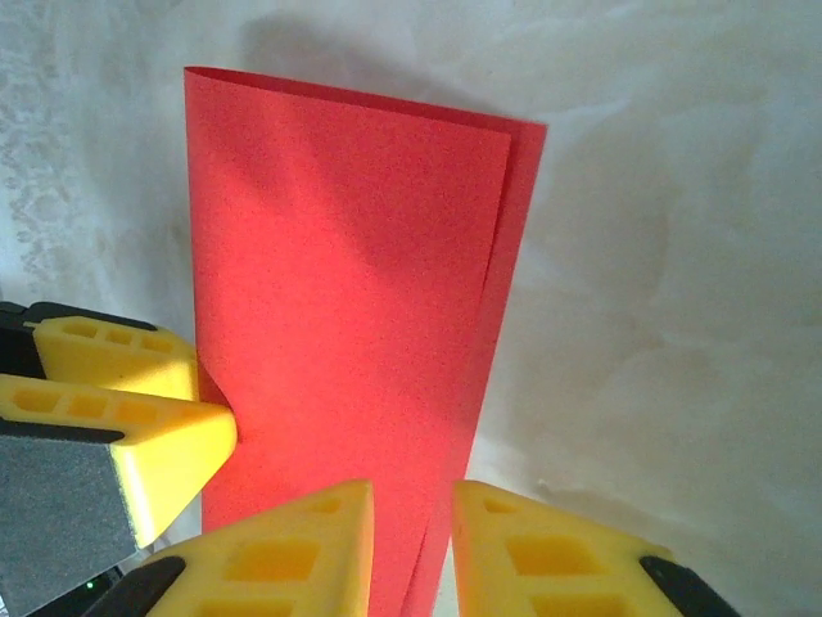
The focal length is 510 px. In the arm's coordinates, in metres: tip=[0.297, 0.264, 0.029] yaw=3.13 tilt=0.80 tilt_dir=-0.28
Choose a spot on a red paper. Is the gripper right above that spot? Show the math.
Red paper: pixel (357, 219)
Spot straight below the gripper: (475, 466)
Offset right in the picture ≈ -0.026 m
Offset up in the picture ≈ 0.050 m
Picture right, in the arm's axes = (cos(yaw), sin(yaw)) = (cos(3.13), sin(3.13)) = (-1.000, 0.012)
Picture up, in the arm's axes = (-sin(yaw), cos(yaw)) = (-0.012, -1.000)
Move = offset right × picture right + offset up × picture up = -0.026 × (-1.000, 0.012) + 0.050 × (-0.012, -1.000) = (0.025, -0.050) m
Goal = tip + move = (0.297, 0.264) + (0.025, -0.050) = (0.322, 0.214) m
Length of the move = √(0.025² + (-0.050)²) = 0.056 m
Lined up (within 0.02 m)? 0.056 ≥ 0.02, so no
